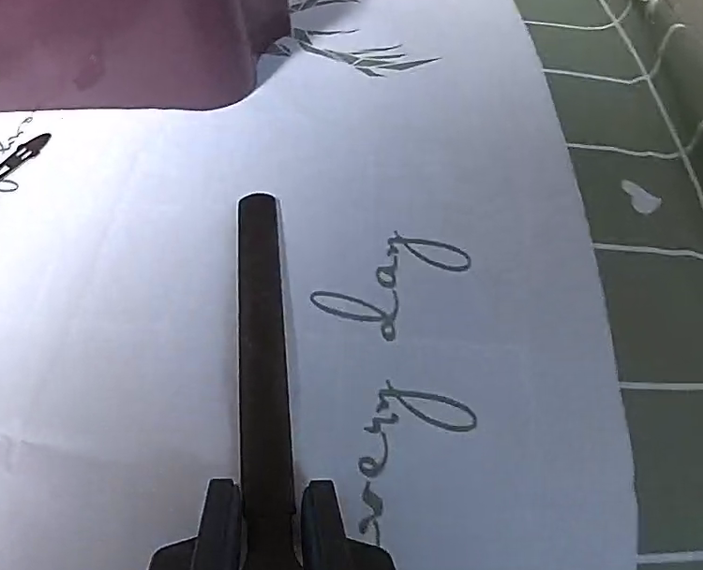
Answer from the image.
Taking depth into account, what's the distance between the surface at (351, 262) and the surface at (100, 264)? Reply in plain English.
The surface at (351, 262) and the surface at (100, 264) sit about 0.081 metres from each other.
Taking depth into account, what's the distance between the surface at (35, 417) and the surface at (163, 200)? Reply in plain English.
The surface at (35, 417) and the surface at (163, 200) sit about 0.087 metres from each other.
Taking depth into account, what's the distance between the surface at (328, 179) and the surface at (525, 410)? Reply in plain English.
The surface at (328, 179) and the surface at (525, 410) sit about 0.100 metres from each other.
Estimate depth: the surface at (35, 417). Reply in plain English.
The camera's distance to the surface at (35, 417) comes out to 0.142 metres.
So how far away from us is the surface at (100, 264) in this picture? Reply in plain English.
The estimated depth of the surface at (100, 264) from the camera is 0.176 metres.
Which is nearer to the camera, would you say: the surface at (352, 416) or the surface at (328, 179)? Reply in plain English.
Of the surface at (352, 416) and the surface at (328, 179), the one in front from the camera's view is the surface at (352, 416).
What's the distance from my viewpoint to the surface at (525, 410)? Reply in plain English.
The camera is separated from the surface at (525, 410) by 0.137 metres.
